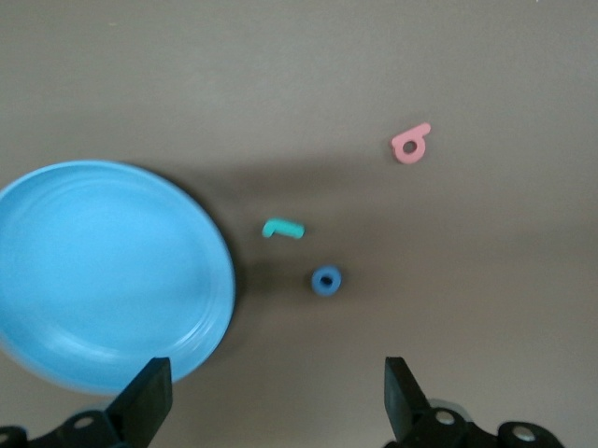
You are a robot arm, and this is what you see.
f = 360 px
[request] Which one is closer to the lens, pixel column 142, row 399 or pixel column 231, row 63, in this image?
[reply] pixel column 142, row 399
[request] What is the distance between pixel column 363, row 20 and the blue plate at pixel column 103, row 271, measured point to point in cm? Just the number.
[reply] 28.4
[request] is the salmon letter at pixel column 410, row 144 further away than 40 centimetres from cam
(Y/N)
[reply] N
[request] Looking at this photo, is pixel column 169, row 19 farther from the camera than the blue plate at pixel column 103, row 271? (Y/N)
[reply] N
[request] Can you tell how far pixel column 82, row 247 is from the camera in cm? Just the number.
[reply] 29.2
